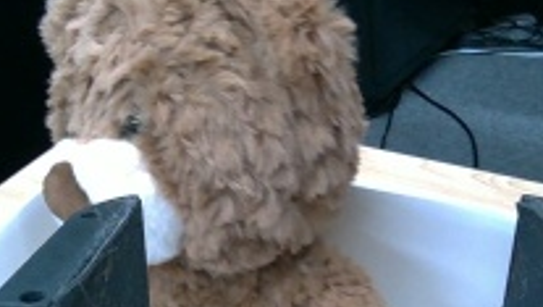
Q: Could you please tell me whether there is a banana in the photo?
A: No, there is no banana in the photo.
Q: Tell me if the bear at (253, 295) is beyond 9.9cm from the camera. True or false?
A: true
Q: How far off is the point at (95, 137) from whoever took this picture? Measure in centimeters. Roughly is fine.
A: 19cm
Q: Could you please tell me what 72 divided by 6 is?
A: It is 12.
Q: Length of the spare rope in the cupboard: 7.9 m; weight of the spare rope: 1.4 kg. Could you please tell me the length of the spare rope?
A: 7.9 m
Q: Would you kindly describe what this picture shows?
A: A fluffy brown stuffed animal with a white muzzle sits in a white container between dark gripper fingers, with a grey floor and a cable behind it.
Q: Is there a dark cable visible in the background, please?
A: Yes, there is.
